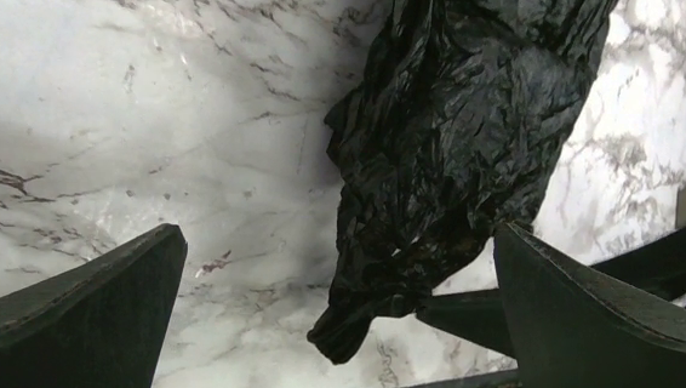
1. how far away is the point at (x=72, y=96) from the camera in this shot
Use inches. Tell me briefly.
About 7.2 in from the camera.
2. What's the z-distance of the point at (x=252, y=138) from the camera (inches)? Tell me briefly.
It's about 9.1 in away.
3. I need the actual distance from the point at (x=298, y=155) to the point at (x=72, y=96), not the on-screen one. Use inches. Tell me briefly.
Roughly 3.9 in.
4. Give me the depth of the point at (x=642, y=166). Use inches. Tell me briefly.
Roughly 20.2 in from the viewpoint.
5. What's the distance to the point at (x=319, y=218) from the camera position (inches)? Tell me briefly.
It's about 10.4 in away.
